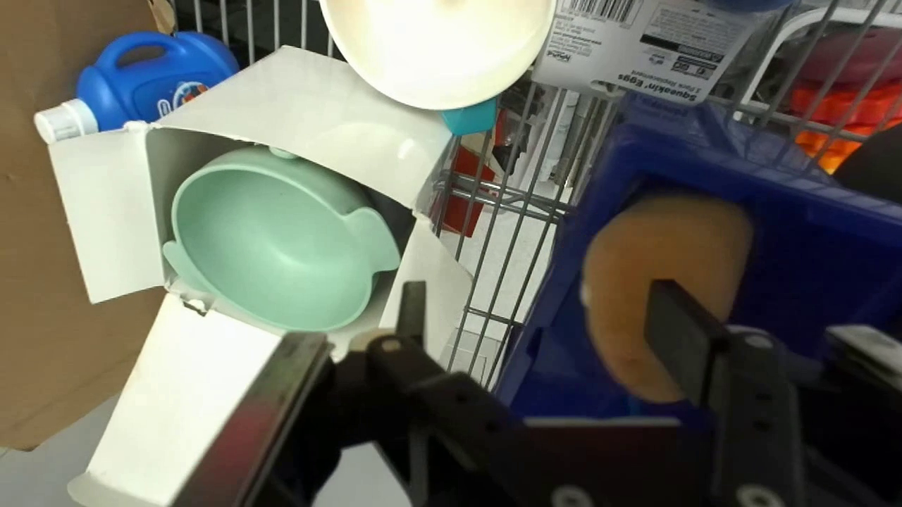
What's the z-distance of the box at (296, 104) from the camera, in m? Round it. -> It's about 0.30 m away.
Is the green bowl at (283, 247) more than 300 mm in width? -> nope
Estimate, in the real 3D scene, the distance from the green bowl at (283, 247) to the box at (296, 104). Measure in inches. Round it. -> Estimated: 3 in.
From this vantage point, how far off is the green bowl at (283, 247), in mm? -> About 327 mm from the camera.
